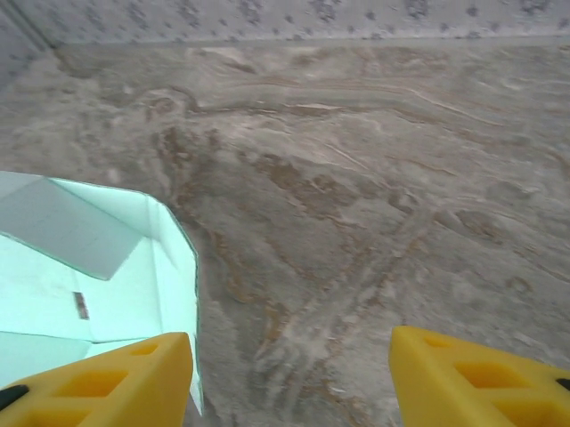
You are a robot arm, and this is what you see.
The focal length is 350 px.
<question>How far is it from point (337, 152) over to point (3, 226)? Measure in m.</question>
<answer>0.284 meters</answer>
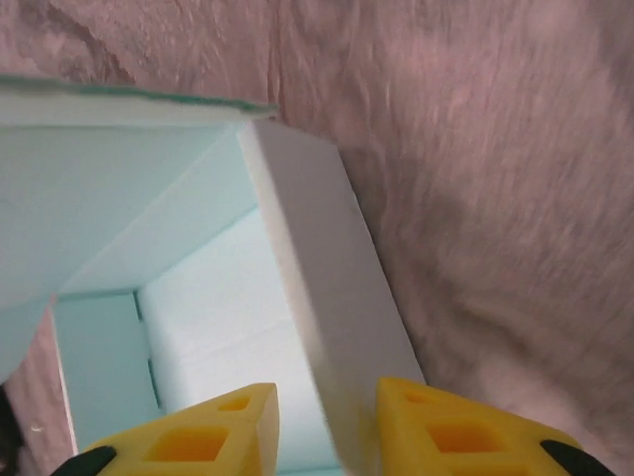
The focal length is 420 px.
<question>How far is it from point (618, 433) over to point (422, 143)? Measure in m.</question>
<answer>0.086 meters</answer>
